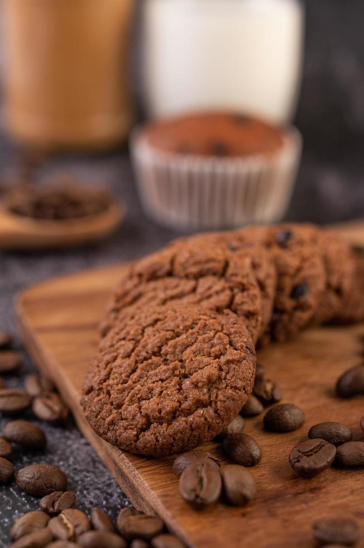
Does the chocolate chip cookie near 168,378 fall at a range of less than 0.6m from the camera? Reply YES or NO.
YES
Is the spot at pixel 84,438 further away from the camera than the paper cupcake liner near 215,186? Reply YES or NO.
NO
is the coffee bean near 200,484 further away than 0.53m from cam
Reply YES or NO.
NO
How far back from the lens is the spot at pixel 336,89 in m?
approximately 0.592m
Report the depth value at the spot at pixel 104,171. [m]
approximately 0.523m
